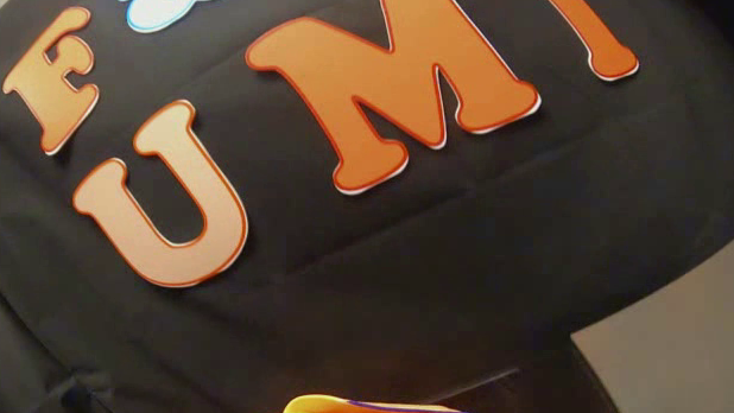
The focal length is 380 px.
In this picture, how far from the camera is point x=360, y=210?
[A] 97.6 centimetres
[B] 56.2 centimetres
B
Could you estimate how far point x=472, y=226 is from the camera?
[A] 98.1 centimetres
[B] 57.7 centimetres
B
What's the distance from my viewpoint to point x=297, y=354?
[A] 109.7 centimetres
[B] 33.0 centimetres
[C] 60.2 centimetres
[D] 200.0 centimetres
C
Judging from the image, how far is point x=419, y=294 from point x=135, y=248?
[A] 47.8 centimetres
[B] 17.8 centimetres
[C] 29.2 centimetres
A
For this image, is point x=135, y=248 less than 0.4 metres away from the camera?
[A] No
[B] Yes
A
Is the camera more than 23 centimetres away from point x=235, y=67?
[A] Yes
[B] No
A
